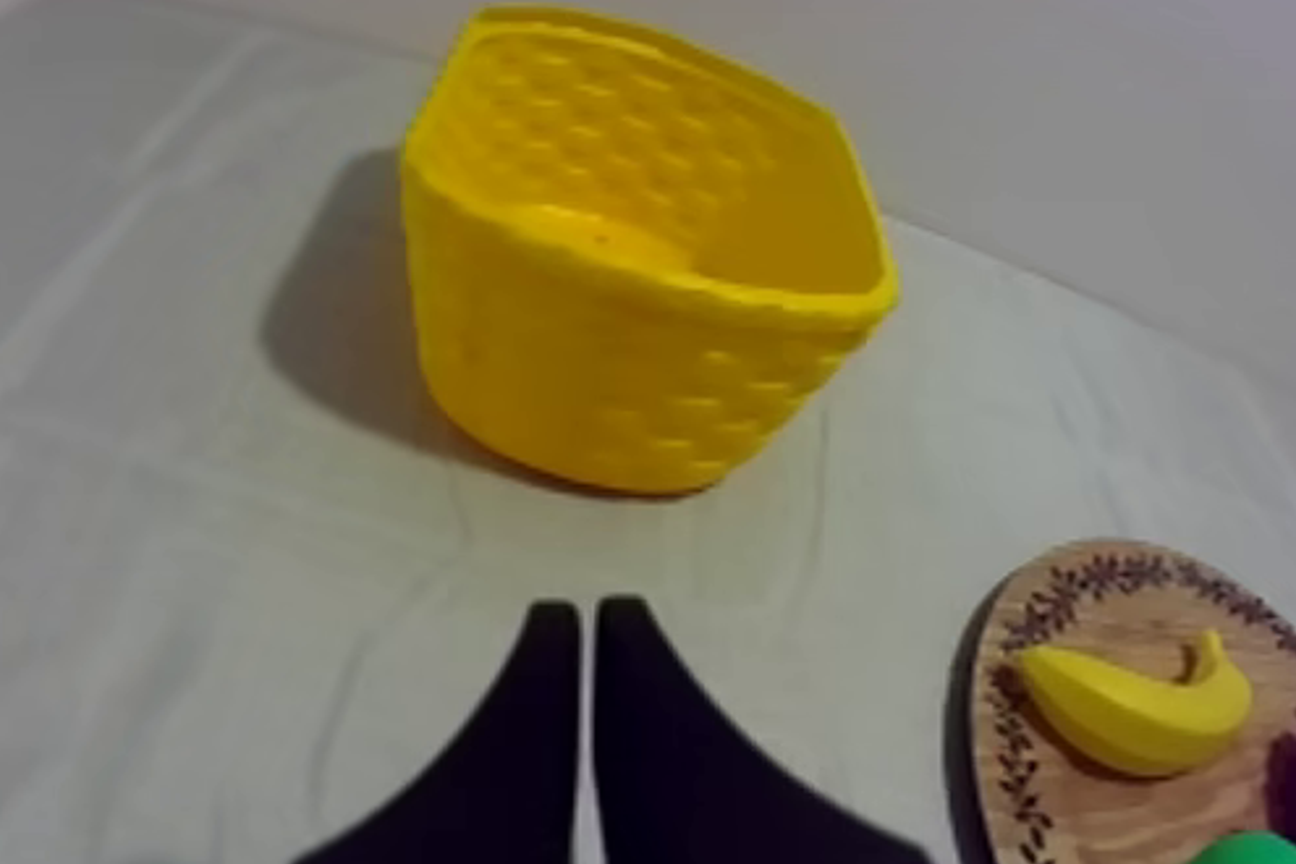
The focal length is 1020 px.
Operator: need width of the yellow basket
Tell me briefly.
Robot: 0.175 metres wide.
